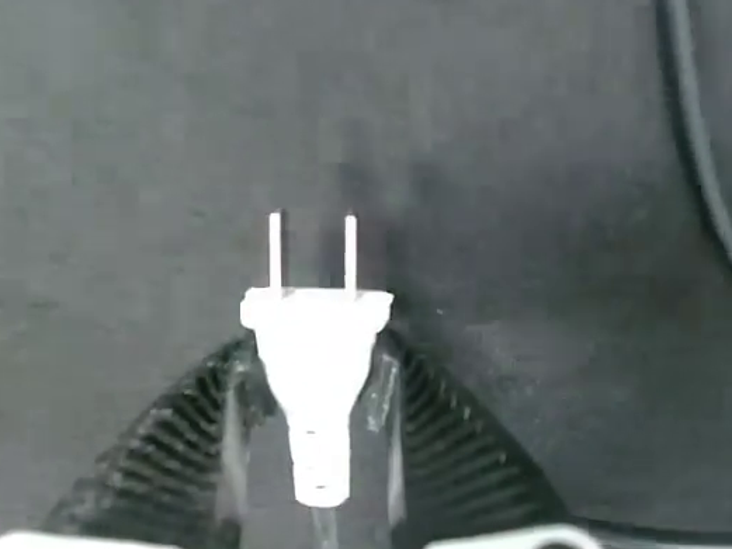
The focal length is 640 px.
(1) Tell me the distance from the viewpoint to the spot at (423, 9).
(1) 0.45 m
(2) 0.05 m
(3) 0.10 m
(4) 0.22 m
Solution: 3
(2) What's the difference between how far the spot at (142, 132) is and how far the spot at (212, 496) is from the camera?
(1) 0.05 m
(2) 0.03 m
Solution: 2
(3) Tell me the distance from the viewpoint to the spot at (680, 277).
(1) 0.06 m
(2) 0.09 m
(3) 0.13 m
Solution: 3
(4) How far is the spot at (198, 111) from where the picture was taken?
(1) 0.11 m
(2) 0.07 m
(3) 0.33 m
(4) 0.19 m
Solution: 1
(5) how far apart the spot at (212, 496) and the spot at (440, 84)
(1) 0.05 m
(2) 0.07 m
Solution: 2
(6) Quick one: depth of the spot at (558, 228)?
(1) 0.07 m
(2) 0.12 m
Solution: 2
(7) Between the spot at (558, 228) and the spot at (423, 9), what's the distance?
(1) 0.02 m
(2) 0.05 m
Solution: 2
